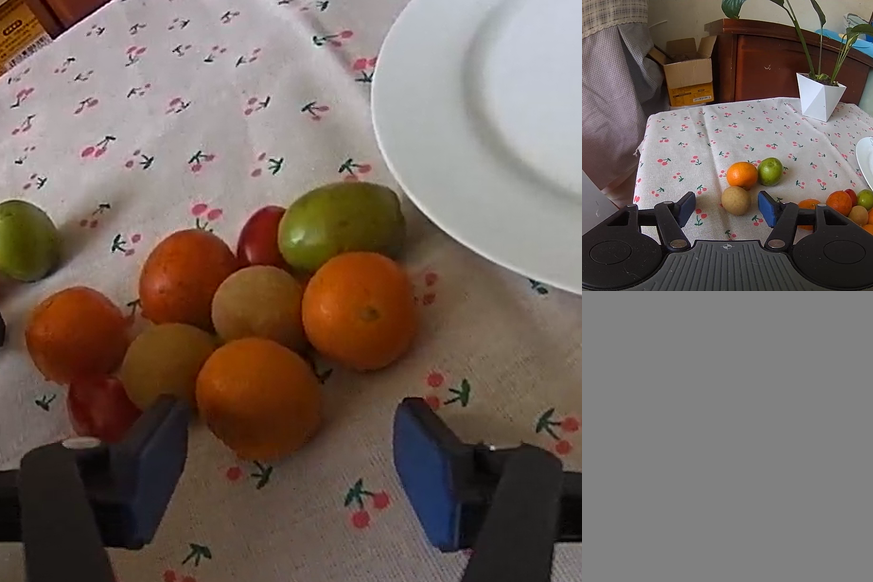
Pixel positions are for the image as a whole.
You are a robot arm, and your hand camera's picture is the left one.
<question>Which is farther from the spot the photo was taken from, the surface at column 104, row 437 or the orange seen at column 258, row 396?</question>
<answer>surface at column 104, row 437</answer>
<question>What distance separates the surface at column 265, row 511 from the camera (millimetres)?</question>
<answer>171</answer>
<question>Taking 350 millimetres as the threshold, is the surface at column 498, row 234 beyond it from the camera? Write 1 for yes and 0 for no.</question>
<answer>0</answer>
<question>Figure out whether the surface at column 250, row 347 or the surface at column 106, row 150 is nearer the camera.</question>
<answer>surface at column 250, row 347</answer>
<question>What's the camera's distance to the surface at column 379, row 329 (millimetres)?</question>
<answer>169</answer>
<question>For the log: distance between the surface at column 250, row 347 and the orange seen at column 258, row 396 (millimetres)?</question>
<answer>13</answer>
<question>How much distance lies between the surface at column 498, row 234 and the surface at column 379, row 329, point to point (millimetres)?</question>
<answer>40</answer>
